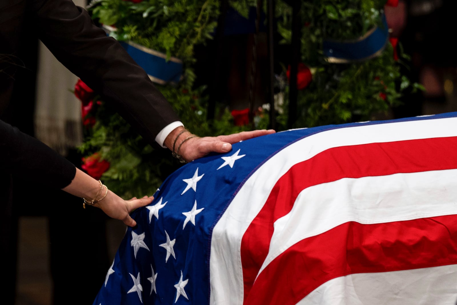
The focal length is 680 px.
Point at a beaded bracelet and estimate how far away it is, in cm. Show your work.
Pixel: (95, 199)
Edge pixels: (82, 208), (107, 187)
Size in the image = √((107 − 82)² + (208 − 187)²) = 33 px
True size ≈ 6.1 cm
Depth = focal length × true size / size in the image = 680 × 6.1 / 33 = 125.7 cm
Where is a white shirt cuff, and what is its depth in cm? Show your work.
Pixel: (166, 132)
Edge pixels: (157, 142), (178, 121)
Size in the image = √((178 − 157)² + (142 − 121)²) = 30 px
True size ≈ 6.2 cm
Depth = focal length × true size / size in the image = 680 × 6.2 / 30 = 140.5 cm
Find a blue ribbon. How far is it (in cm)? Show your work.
Pixel: (357, 46)
Edge pixels: (325, 57), (388, 35)
Size in the image = √((388 − 325)² + (57 − 35)²) = 67 px
True size ≈ 17.8 cm
Depth = focal length × true size / size in the image = 680 × 17.8 / 67 = 180.7 cm
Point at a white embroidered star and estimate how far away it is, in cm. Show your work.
Pixel: (168, 247)
Edge pixels: (166, 231), (166, 261)
Size in the image = 261 − 231 = 30 px
True size ≈ 5.4 cm
Depth = focal length × true size / size in the image = 680 × 5.4 / 30 = 122.4 cm
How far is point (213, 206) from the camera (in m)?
1.14
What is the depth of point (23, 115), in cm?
237.3
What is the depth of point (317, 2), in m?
1.77
